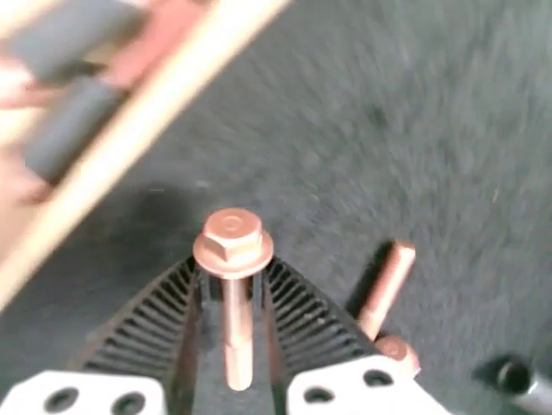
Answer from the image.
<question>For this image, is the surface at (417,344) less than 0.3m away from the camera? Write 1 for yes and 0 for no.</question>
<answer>1</answer>
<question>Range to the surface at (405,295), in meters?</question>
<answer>about 0.164m</answer>
